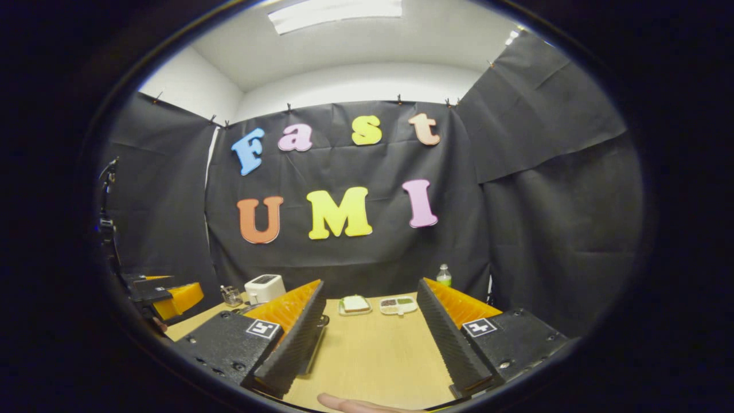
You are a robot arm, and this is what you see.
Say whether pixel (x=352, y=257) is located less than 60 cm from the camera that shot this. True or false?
false
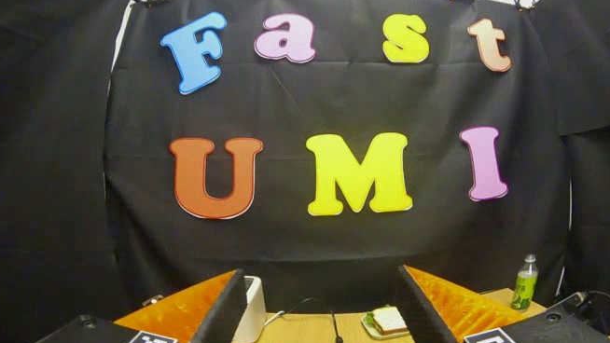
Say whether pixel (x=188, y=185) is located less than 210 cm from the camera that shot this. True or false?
true
